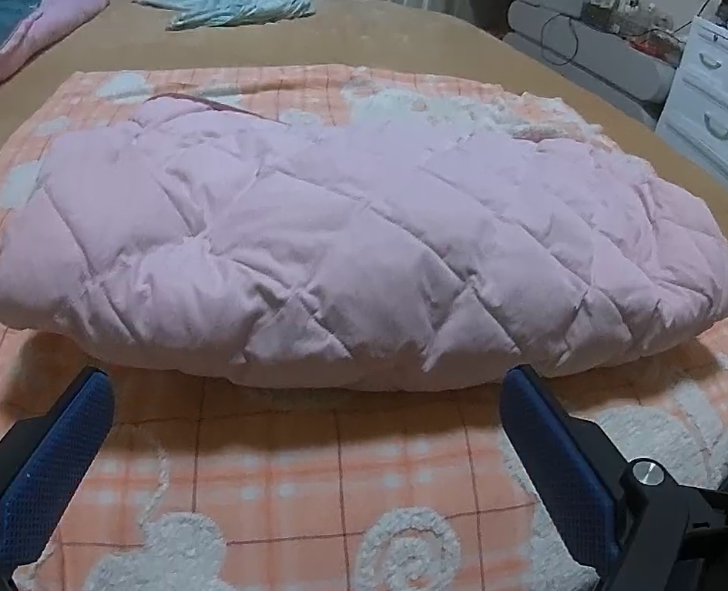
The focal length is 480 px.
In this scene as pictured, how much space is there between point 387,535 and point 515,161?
1.025 feet

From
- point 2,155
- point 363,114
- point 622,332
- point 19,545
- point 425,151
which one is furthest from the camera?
point 363,114

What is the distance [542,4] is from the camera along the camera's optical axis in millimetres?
1958

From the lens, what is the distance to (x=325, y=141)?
0.340 m

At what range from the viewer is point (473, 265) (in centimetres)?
27.1

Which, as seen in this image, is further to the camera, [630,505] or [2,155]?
[2,155]

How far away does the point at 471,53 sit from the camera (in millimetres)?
1155

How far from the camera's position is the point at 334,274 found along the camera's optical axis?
9.64 inches

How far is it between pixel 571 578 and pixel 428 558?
4.23 inches

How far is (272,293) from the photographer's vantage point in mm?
232

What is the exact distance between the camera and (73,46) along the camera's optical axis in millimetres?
839

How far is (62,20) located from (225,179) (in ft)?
3.484

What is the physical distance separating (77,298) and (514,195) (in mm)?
289

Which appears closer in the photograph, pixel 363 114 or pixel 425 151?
pixel 425 151

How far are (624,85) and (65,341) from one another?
2021 mm

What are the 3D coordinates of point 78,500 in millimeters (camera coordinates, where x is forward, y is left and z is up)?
(212, 152, -120)

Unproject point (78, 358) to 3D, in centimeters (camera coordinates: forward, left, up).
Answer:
(27.0, 18.4, -4.6)

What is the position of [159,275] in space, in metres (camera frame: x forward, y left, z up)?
(0.217, 0.099, 0.009)

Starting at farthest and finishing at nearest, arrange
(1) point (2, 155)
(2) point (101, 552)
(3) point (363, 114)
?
(3) point (363, 114) > (1) point (2, 155) > (2) point (101, 552)

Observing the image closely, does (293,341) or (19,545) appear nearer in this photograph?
(19,545)

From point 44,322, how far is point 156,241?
2.93 inches

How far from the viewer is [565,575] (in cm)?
25.3

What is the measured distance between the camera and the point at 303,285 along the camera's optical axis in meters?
0.241
